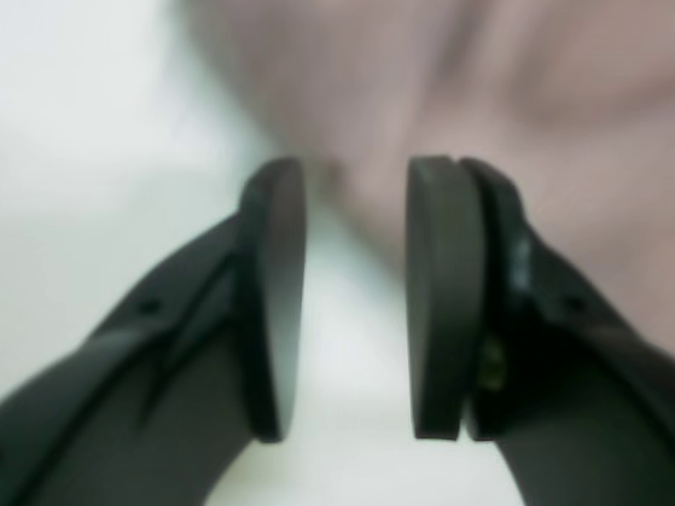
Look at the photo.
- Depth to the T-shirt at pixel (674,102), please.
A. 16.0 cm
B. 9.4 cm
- A
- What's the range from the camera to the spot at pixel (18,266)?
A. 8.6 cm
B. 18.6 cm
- B
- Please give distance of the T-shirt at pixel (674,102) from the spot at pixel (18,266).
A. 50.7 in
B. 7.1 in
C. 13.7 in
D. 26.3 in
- B
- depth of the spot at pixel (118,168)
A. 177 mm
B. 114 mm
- A
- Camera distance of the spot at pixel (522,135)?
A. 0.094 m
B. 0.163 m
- B
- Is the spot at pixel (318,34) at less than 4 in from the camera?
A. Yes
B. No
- B
